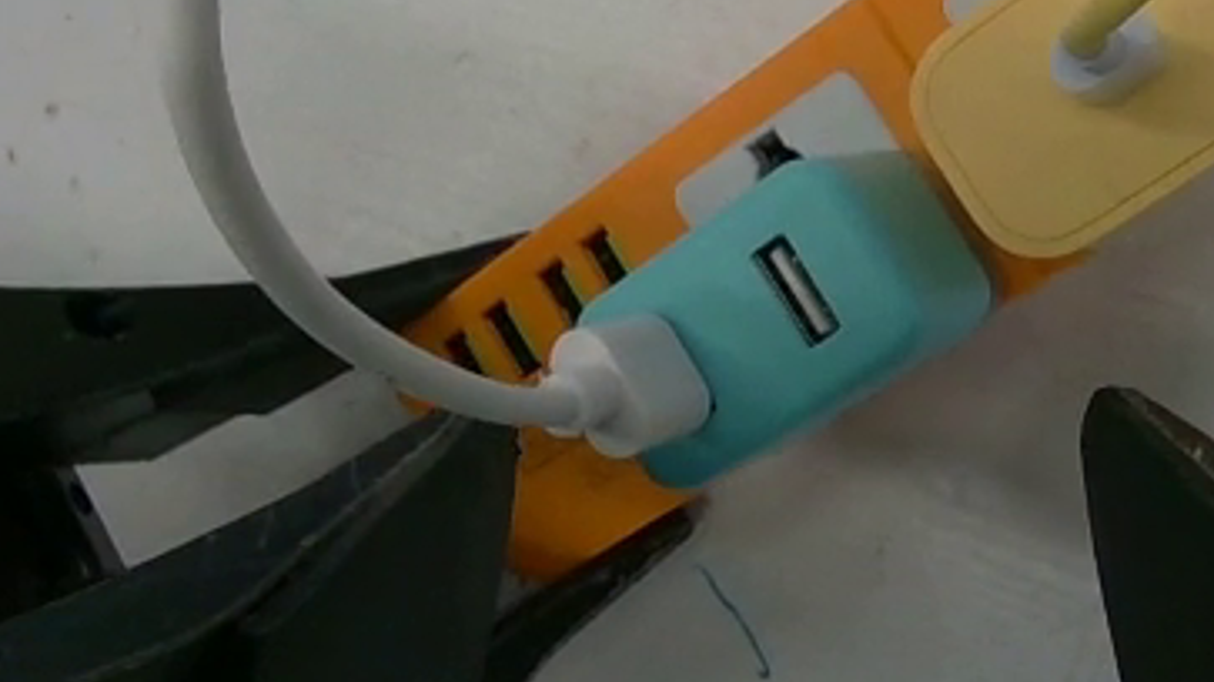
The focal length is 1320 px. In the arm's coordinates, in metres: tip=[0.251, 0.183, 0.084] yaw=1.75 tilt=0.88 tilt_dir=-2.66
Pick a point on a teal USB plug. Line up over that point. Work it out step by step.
Teal USB plug: at (790, 315)
Going straight down, the gripper lands at: (797, 419)
Gap right in the picture ≈ 0.001 m
Gap up in the picture ≈ 0.012 m
Picture right, in the arm's axes = (cos(yaw), sin(yaw)) = (cos(1.75), sin(1.75)) = (-0.178, 0.984)
Picture up, in the arm's axes = (-sin(yaw), cos(yaw)) = (-0.984, -0.178)
Move = gap right × picture right + gap up × picture up = 0.001 × (-0.178, 0.984) + 0.012 × (-0.984, -0.178) = (-0.012, -0.001) m
New position = tip + move = (0.251, 0.183) + (-0.012, -0.001) = (0.239, 0.182) m
Distance to move = √((-0.012)² + (-0.001)²) = 0.012 m
Lined up before moving (within 0.02 m)? 0.012 < 0.02, so yes
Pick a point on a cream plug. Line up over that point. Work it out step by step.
Cream plug: at (1138, 68)
Going straight down, the gripper lands at: (797, 419)
Gap right in the picture ≈ 0.037 m
Gap up in the picture ≈ 0.038 m
Picture right, in the arm's axes = (cos(yaw), sin(yaw)) = (cos(1.75), sin(1.75)) = (-0.178, 0.984)
Picture up, in the arm's axes = (-sin(yaw), cos(yaw)) = (-0.984, -0.178)
Move = gap right × picture right + gap up × picture up = 0.037 × (-0.178, 0.984) + 0.038 × (-0.984, -0.178) = (-0.044, 0.030) m
New position = tip + move = (0.251, 0.183) + (-0.044, 0.030) = (0.207, 0.213) m
Distance to move = √((-0.044)² + 0.030²) = 0.053 m
Lined up before moving (within 0.02 m)? 0.053 ≥ 0.02, so no
